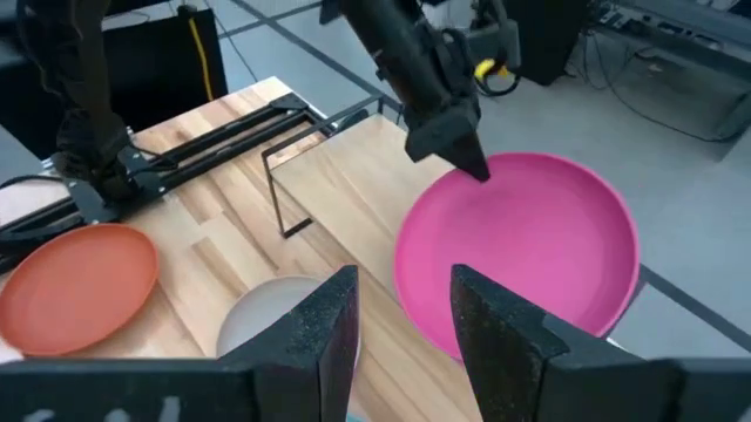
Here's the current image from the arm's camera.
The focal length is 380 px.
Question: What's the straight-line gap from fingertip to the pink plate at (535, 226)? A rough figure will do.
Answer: Around 0.31 meters, I'd say.

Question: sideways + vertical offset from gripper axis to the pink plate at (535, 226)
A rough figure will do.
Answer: Go 0.15 meters to the right and 0.09 meters down.

